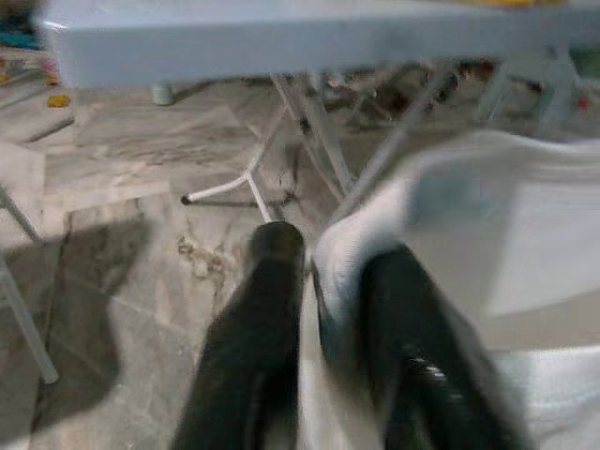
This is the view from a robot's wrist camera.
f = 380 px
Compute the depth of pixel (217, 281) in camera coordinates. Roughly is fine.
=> Pixel (217, 281) sits about 1.01 metres away.
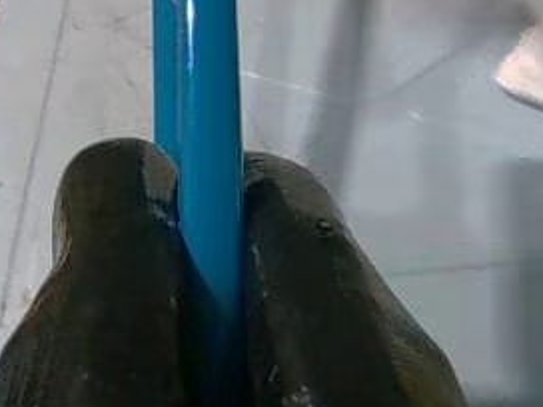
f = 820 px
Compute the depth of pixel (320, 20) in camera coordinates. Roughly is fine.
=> Pixel (320, 20) sits about 0.28 metres away.
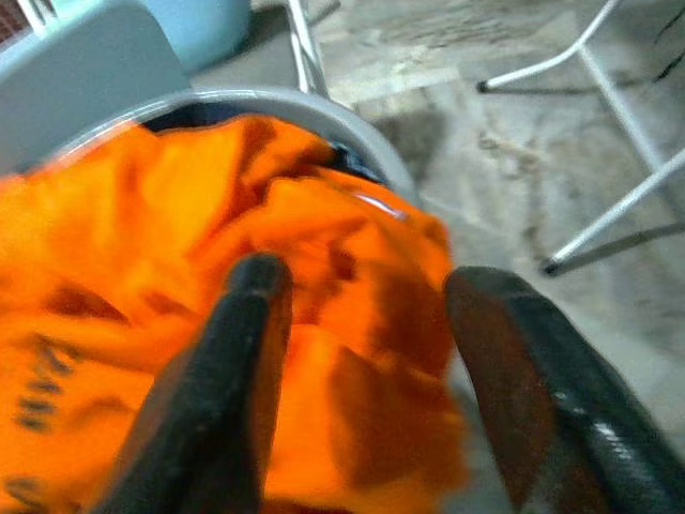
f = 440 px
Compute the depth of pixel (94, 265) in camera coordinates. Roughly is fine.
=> Pixel (94, 265) sits about 0.18 metres away.
